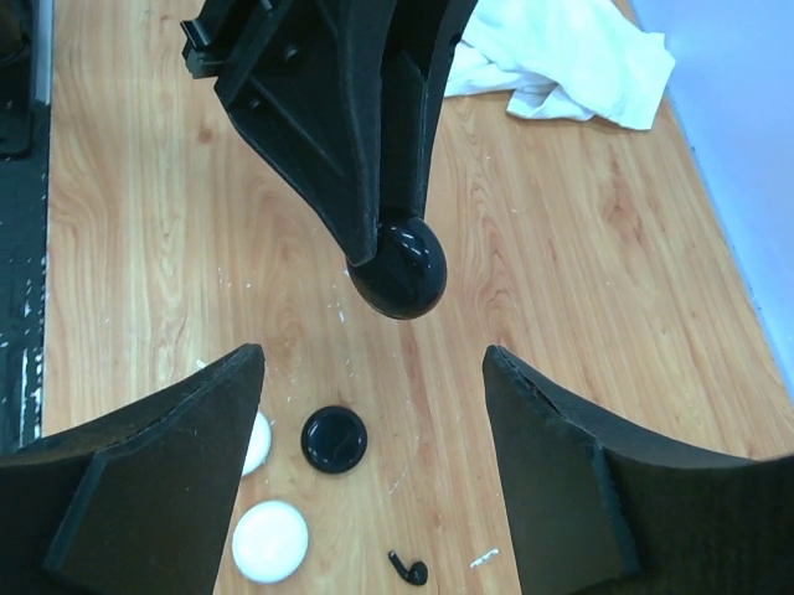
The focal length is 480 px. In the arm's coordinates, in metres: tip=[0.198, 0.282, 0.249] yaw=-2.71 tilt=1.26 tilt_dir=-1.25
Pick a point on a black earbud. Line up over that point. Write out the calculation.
Black earbud: pixel (414, 575)
Going straight down, the gripper lands at: (278, 430)
Gap right in the picture ≈ 0.103 m
Gap up in the picture ≈ -0.099 m
Picture right, in the arm's axes = (cos(yaw), sin(yaw)) = (cos(-2.71), sin(-2.71)) = (-0.908, -0.418)
Picture up, in the arm's axes = (-sin(yaw), cos(yaw)) = (0.418, -0.908)
Move = gap right × picture right + gap up × picture up = 0.103 × (-0.908, -0.418) + (-0.099) × (0.418, -0.908) = (-0.135, 0.047) m
Goal = tip + move = (0.198, 0.282) + (-0.135, 0.047) = (0.063, 0.329) m
Distance to move = √((-0.135)² + 0.047²) = 0.143 m
Lined up before the move (within 0.02 m)? 0.143 ≥ 0.02, so no
